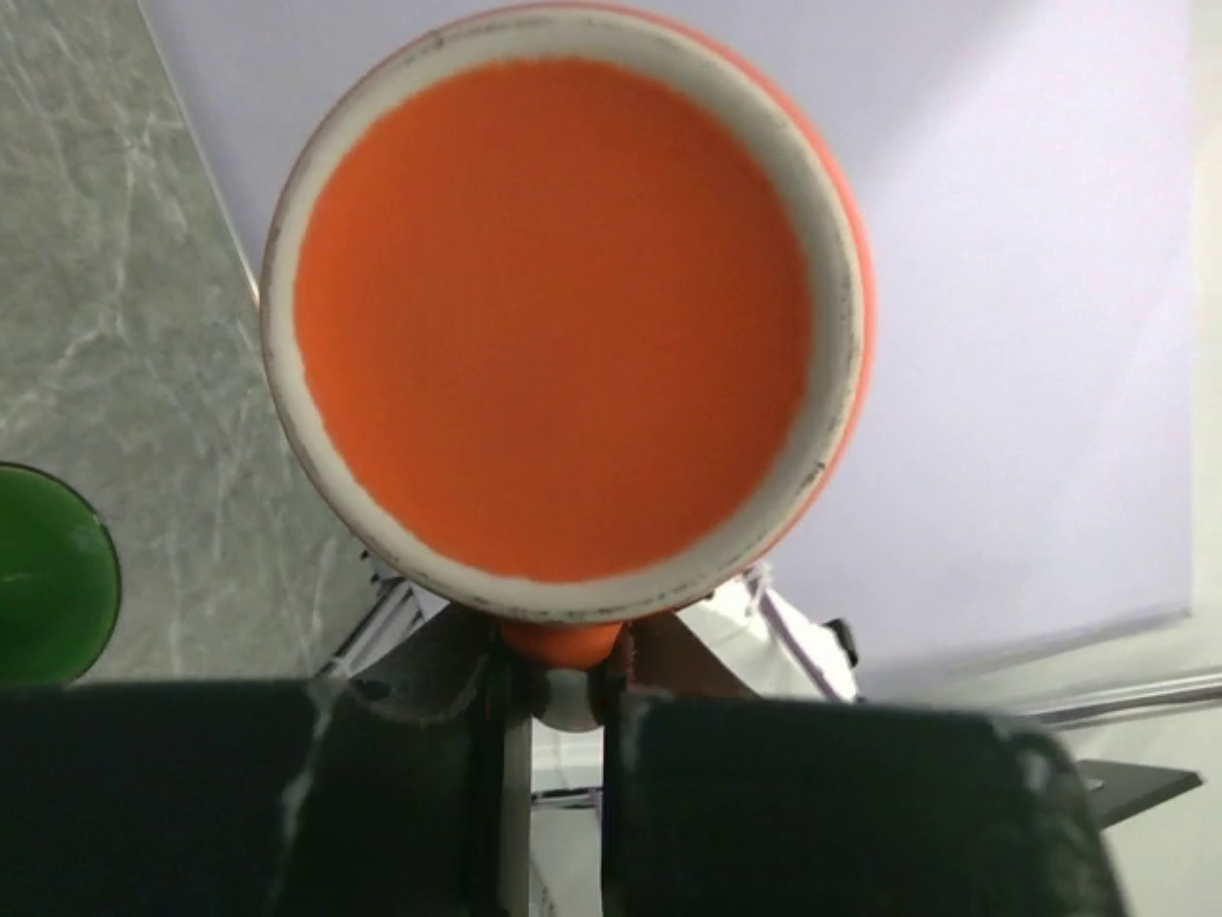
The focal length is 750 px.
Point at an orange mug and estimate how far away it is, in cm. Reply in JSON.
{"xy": [566, 287], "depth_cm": 7.1}
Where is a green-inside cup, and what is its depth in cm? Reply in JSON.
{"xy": [62, 587], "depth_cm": 34.7}
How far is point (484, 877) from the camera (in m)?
0.08
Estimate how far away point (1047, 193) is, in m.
0.69
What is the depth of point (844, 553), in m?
0.84
